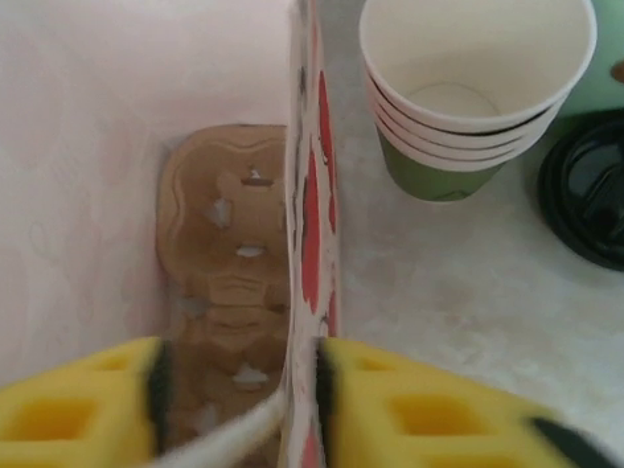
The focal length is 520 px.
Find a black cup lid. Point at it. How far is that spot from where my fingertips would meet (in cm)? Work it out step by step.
Where the fingertips would meet: at (243, 363), depth ≈ 9.3 cm
Black cup lid: at (607, 191), depth ≈ 29.7 cm
Forward = object depth - fingertip depth = 29.7 - 9.3 = 20.4 cm
Right of the fingertips ≈ 21.2 cm
Down from the fingertips ≈ -2.1 cm
Distance = √(forward² + right² + down²) = √(20.4² + 21.2² + (-2.1)²) = 29.5 cm
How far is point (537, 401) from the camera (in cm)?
28.8
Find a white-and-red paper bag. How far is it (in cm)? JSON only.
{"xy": [54, 42], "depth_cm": 21.2}
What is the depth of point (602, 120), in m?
0.29
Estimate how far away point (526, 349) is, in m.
0.30
